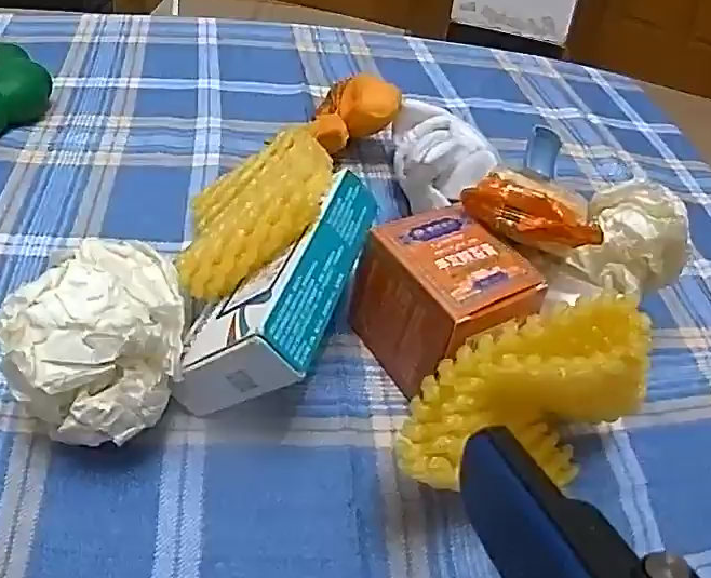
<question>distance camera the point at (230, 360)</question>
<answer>7 inches.</answer>
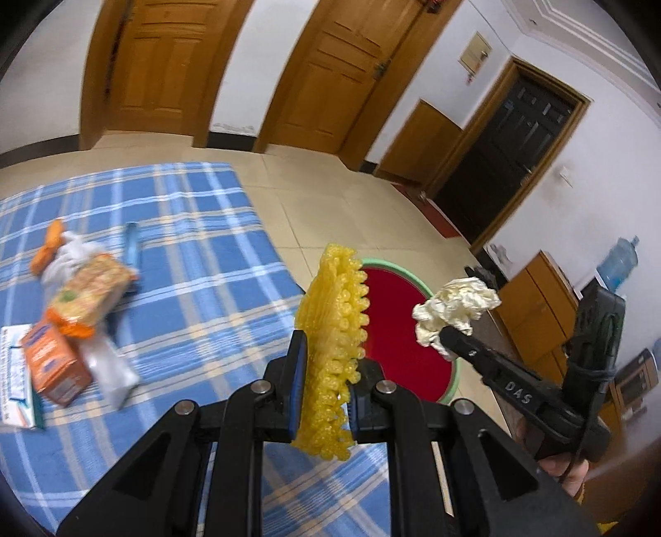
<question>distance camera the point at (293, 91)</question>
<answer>61 inches.</answer>
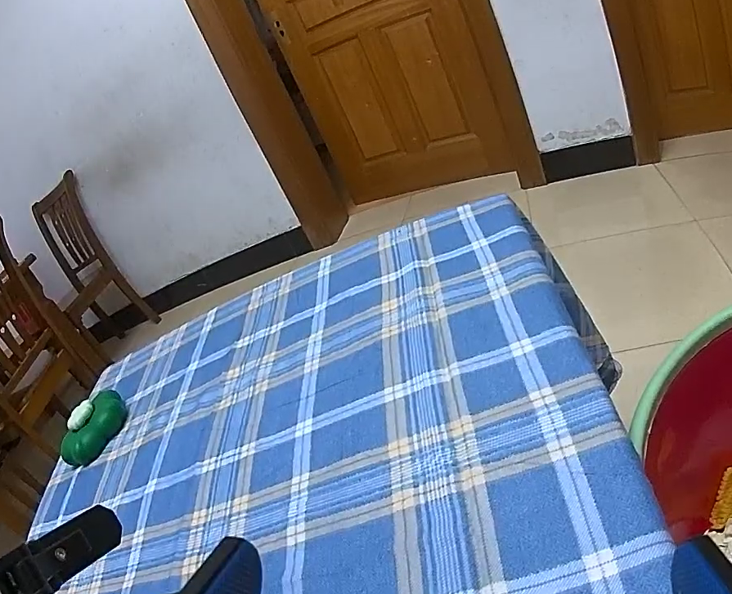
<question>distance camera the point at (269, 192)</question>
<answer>81 inches.</answer>
